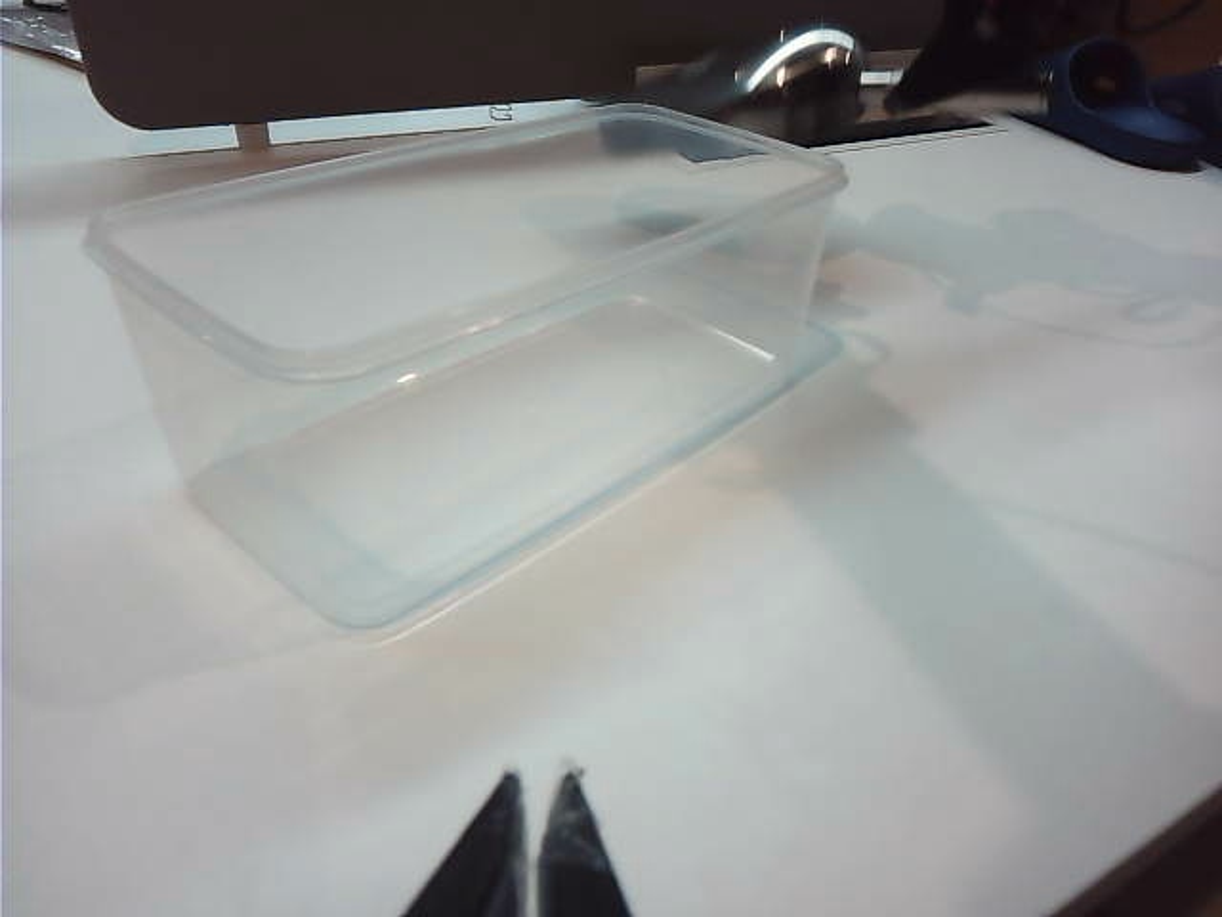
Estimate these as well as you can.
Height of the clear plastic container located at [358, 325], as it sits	4in
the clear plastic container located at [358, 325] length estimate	12in
